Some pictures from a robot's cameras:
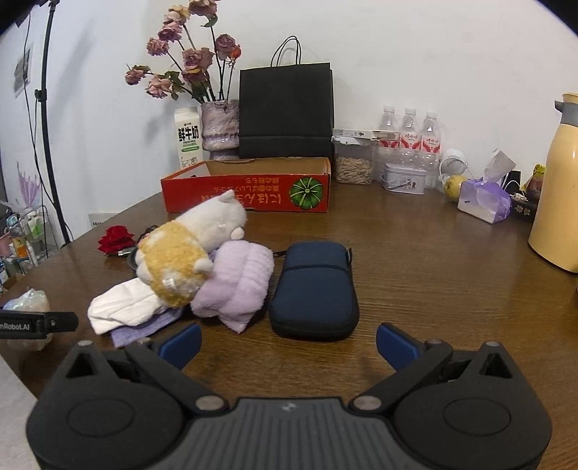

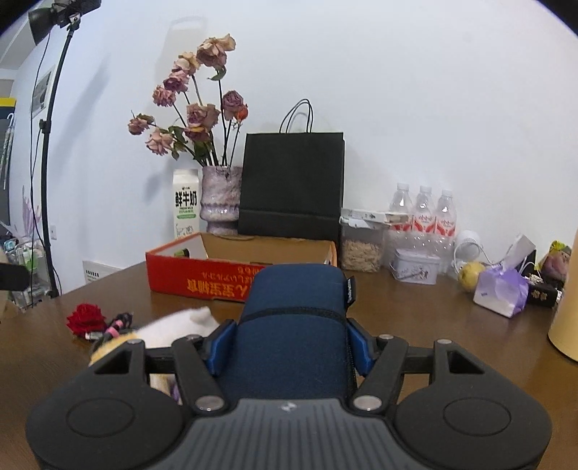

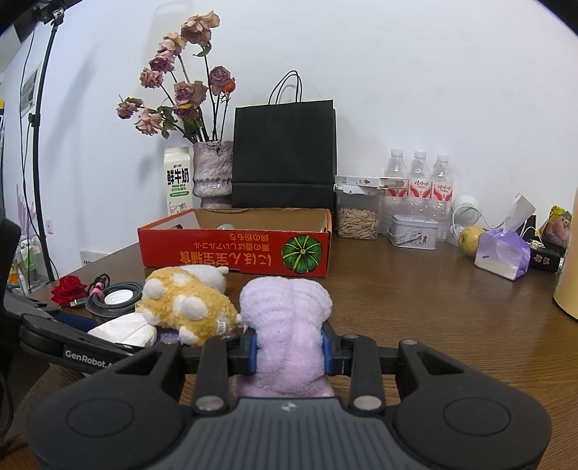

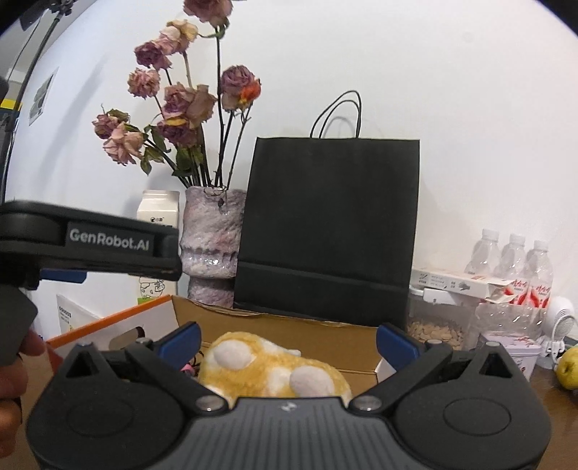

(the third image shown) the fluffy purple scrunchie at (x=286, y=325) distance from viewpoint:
11.2cm
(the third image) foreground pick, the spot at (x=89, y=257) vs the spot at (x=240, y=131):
the spot at (x=240, y=131)
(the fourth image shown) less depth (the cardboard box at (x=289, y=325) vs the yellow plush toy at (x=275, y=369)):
the yellow plush toy
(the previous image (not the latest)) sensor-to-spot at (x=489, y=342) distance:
22.5cm
